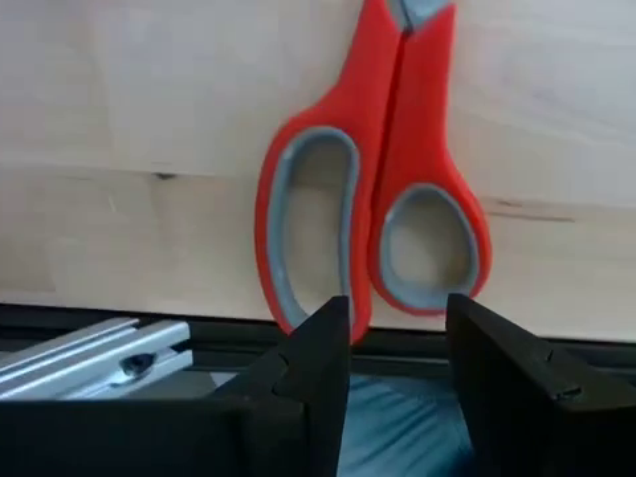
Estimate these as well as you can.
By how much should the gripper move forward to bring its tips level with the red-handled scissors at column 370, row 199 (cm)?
The axial distance from the jaws to the red-handled scissors at column 370, row 199 is 3.2cm.
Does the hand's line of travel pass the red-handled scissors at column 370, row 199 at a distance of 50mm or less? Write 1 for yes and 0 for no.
1
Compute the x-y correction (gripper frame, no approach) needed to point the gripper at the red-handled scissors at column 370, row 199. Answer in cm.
To line the gripper up with the red-handled scissors at column 370, row 199 in its own frame, it should move 0.9cm to the left and 2.3cm up.
